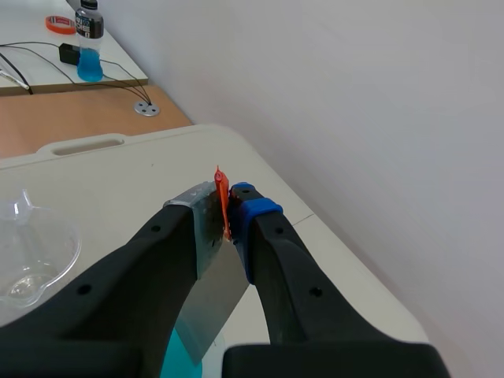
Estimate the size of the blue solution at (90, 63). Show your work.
True size ≈ 8.9 cm
Opposite edges: (90, 49), (90, 81)
Apparent size = 81 − 49 = 32 px
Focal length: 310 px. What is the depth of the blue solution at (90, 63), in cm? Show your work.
Distance from the camera = focal length × true size / apparent size = 310 × 8.9 / 32 = 86.2 cm
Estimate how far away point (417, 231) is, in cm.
55.6
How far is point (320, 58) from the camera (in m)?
0.592
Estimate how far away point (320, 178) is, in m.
0.672
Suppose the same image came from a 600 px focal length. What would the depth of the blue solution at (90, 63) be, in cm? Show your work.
Distance from the camera = focal length × true size / apparent size = 600 × 8.9 / 32 = 166.9 cm
